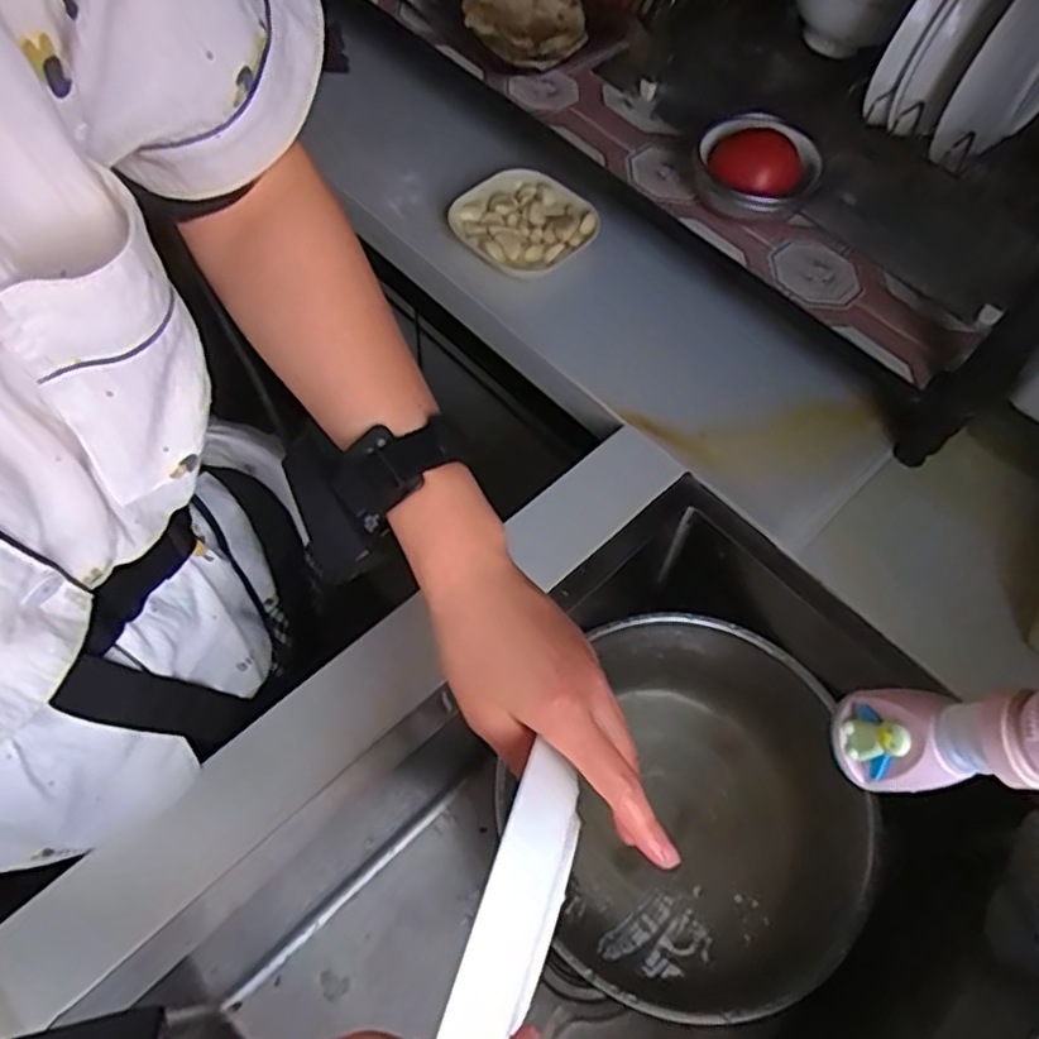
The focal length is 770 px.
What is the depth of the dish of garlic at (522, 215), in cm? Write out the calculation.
Endpoints: (475, 185), (570, 256)
Physical size ≈ 12.3 cm
Apparent size = √((570 - 475)² + (256 - 185)²) = 119 px
Distance from the camera = focal length × physical size / apparent size = 770 × 12.3 / 119 = 79.6 cm
